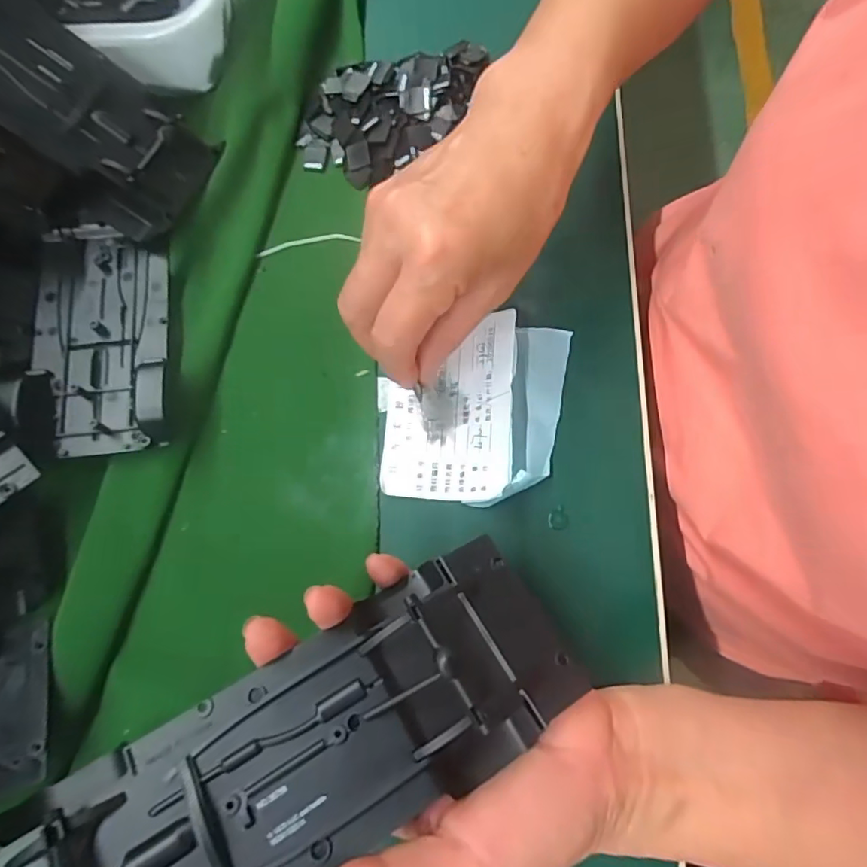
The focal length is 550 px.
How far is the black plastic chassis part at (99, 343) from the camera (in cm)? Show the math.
Opposite edges: (99, 229), (99, 456)
Physical span ≈ 11.9 cm
Apparent span = 456 - 229 = 227 px
Depth = focal length * physical span / apparent span = 550 * 11.9 / 227 = 28.8 cm
